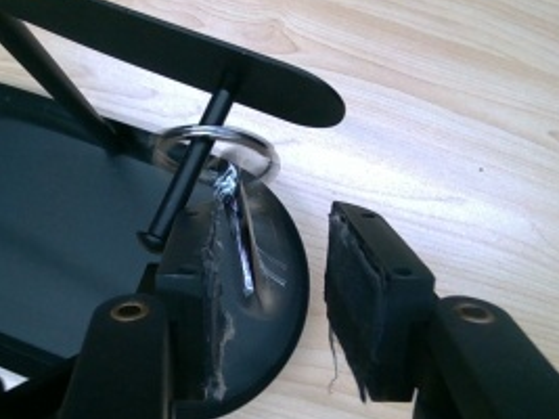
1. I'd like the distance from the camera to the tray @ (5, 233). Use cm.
27.8
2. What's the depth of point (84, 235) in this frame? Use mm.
280
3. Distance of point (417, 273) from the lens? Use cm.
7.5
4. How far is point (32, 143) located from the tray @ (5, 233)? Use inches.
2.4
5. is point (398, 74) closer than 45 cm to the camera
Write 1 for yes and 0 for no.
1
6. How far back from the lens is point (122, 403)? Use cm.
5.1
